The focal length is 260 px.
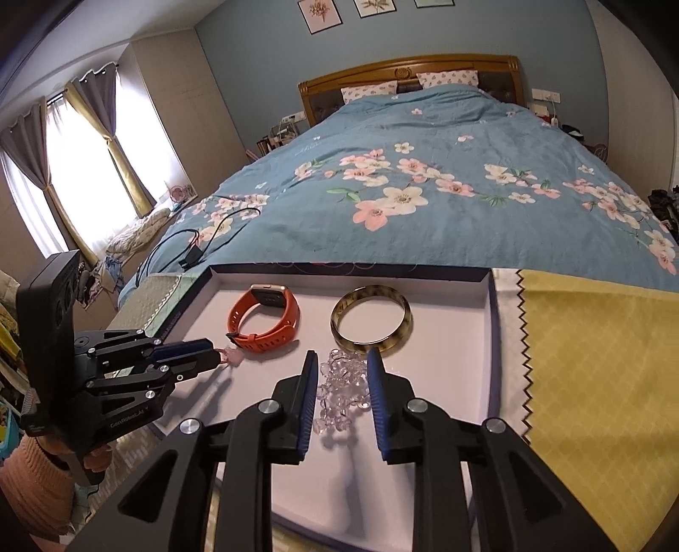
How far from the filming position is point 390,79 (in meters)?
1.44

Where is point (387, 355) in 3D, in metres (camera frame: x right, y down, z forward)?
(0.032, 0.043, 0.178)

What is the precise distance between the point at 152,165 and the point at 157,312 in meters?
2.53

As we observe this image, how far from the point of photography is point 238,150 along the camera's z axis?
2414 mm

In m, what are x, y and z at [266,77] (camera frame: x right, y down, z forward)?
(-0.709, -2.058, 1.770)

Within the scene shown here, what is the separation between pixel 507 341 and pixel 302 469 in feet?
0.53

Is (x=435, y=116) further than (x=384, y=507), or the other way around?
(x=435, y=116)

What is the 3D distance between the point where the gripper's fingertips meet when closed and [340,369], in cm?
5.2

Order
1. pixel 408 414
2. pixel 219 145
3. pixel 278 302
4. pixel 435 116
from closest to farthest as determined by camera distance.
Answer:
pixel 408 414 → pixel 278 302 → pixel 435 116 → pixel 219 145

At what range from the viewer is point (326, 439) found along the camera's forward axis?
14.6cm

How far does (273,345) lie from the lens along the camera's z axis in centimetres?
20.5

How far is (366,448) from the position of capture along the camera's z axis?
0.14 metres

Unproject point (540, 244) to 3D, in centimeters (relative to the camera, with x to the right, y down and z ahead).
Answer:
(30.0, -7.5, 30.2)

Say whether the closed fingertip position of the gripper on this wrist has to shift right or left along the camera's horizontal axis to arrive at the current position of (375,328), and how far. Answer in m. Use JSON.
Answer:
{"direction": "right", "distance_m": 0.025}

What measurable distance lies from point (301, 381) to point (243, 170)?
1.34m

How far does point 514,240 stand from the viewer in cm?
31.9

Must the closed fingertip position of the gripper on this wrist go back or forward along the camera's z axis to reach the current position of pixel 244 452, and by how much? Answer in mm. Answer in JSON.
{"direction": "back", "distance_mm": 73}

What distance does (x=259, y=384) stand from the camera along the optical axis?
7.41 inches

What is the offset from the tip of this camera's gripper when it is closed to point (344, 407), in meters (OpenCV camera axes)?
(0.001, 0.037, 0.030)

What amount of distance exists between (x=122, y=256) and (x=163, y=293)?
191.4 cm

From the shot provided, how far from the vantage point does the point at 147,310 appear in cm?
33.2

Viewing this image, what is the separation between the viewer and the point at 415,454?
0.212 feet

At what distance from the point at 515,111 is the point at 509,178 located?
3.664 ft

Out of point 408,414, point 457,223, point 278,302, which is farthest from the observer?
point 457,223

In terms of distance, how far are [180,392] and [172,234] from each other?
849mm

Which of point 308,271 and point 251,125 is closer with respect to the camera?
point 308,271

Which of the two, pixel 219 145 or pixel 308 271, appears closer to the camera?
pixel 308 271
